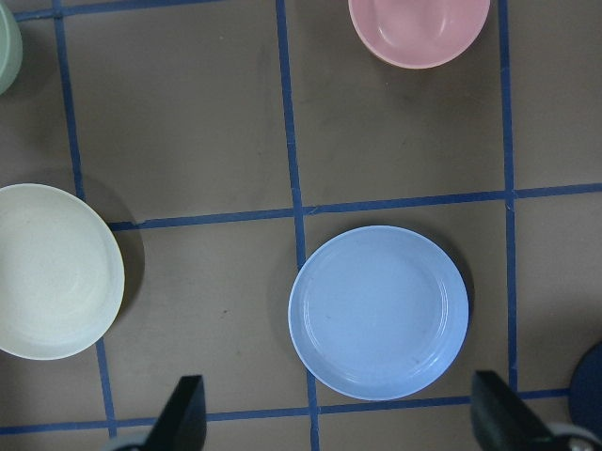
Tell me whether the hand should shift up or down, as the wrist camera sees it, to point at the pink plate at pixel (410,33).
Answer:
Shift up, then it points at the pink plate at pixel (410,33).
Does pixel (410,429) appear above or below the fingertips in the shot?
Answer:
Pixel (410,429) appears below the fingertips in the shot.
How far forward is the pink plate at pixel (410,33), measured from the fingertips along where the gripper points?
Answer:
About 326 millimetres.
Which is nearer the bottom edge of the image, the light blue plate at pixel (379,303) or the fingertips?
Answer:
The fingertips are nearer the bottom of the image than the light blue plate at pixel (379,303).
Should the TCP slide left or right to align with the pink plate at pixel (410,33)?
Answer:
Right for the pink plate at pixel (410,33).
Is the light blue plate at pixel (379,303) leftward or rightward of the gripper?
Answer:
Right, no doubt.
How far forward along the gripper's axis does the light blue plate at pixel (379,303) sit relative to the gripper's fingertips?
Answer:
Around 333 millimetres to go.
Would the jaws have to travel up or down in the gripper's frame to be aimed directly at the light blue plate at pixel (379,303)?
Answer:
To aim directly at the light blue plate at pixel (379,303), the end effector must shift, in its own frame, down.
